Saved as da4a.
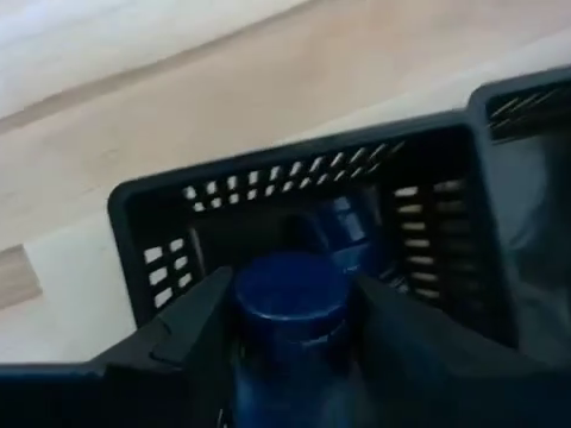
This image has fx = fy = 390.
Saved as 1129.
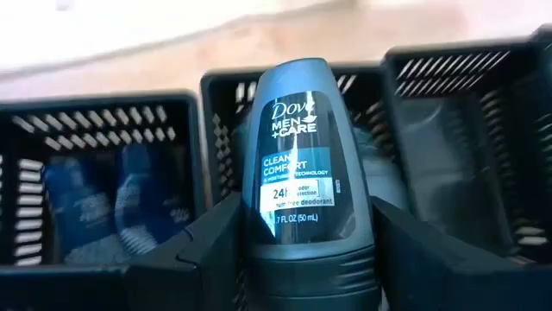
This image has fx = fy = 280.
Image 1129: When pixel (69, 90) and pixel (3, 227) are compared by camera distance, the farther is pixel (69, 90).
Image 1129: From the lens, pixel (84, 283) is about 34 mm away.
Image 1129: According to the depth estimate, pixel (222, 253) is 74 mm from the camera.
